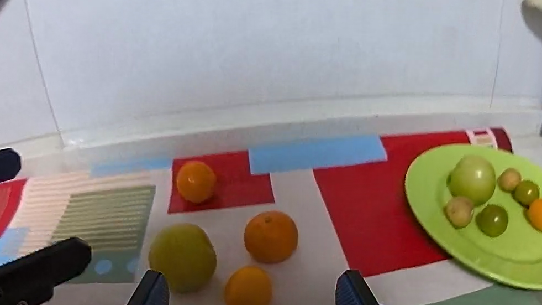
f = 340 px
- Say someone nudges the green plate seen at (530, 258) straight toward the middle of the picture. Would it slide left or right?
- Left
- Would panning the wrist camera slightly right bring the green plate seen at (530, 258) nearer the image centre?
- Yes
